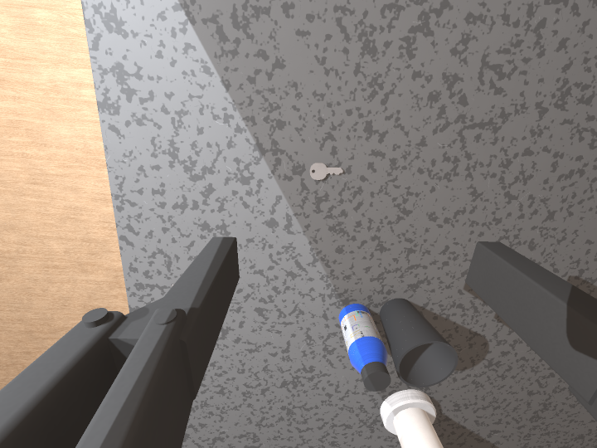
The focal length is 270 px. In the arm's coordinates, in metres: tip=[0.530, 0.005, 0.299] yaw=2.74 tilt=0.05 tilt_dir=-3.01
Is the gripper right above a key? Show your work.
Key: pixel (322, 171)
Spot straight below the gripper: (309, 169)
Error right in the picture ≈ 0.016 m
Error up in the picture ≈ -0.002 m
Picture right, in the arm's axes = (cos(yaw), sin(yaw)) = (cos(2.74), sin(2.74)) = (-0.920, 0.391)
Picture up, in the arm's axes = (-sin(yaw), cos(yaw)) = (-0.391, -0.920)
Move = error right × picture right + error up × picture up = 0.016 × (-0.920, 0.391) + (-0.002) × (-0.391, -0.920) = (-0.014, 0.008) m
Goal = tip + move = (0.530, 0.005) + (-0.014, 0.008) = (0.516, 0.013) m
Distance to move = √((-0.014)² + 0.008²) = 0.016 m
Lined up (within 0.02 m)? 0.016 < 0.02, so yes
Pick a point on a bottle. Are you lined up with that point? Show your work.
Bottle: pixel (365, 347)
Spot straight below the gripper: (309, 169)
Error right in the picture ≈ 0.066 m
Error up in the picture ≈ -0.193 m
Picture right, in the arm's axes = (cos(yaw), sin(yaw)) = (cos(2.74), sin(2.74)) = (-0.920, 0.391)
Picture up, in the arm's axes = (-sin(yaw), cos(yaw)) = (-0.391, -0.920)
Move = error right × picture right + error up × picture up = 0.066 × (-0.920, 0.391) + (-0.193) × (-0.391, -0.920) = (0.015, 0.203) m
Goal = tip + move = (0.530, 0.005) + (0.015, 0.203) = (0.545, 0.208) m
Distance to move = √(0.015² + 0.203²) = 0.204 m
Lined up (within 0.02 m)? 0.204 ≥ 0.02, so no
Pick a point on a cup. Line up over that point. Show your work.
Cup: pixel (410, 335)
Spot straight below the gripper: (309, 169)
Error right in the picture ≈ 0.117 m
Error up in the picture ≈ -0.178 m
Picture right, in the arm's axes = (cos(yaw), sin(yaw)) = (cos(2.74), sin(2.74)) = (-0.920, 0.391)
Picture up, in the arm's axes = (-sin(yaw), cos(yaw)) = (-0.391, -0.920)
Move = error right × picture right + error up × picture up = 0.117 × (-0.920, 0.391) + (-0.178) × (-0.391, -0.920) = (-0.038, 0.210) m
Goal = tip + move = (0.530, 0.005) + (-0.038, 0.210) = (0.492, 0.215) m
Distance to move = √((-0.038)² + 0.210²) = 0.213 m
Lined up to begin with (within 0.02 m)? 0.213 ≥ 0.02, so no
